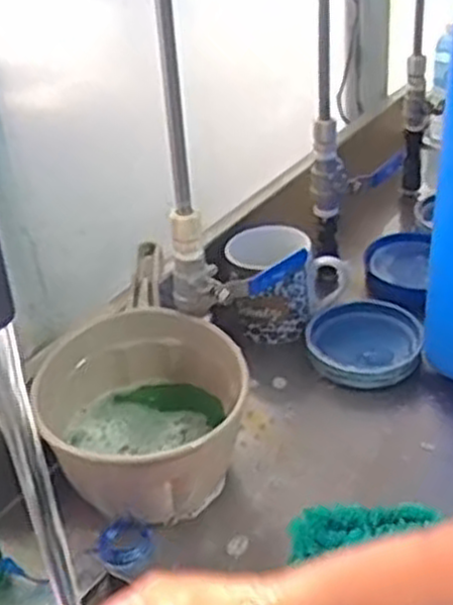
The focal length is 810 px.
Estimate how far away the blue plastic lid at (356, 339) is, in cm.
83.7
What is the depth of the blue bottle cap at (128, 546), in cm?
63.5
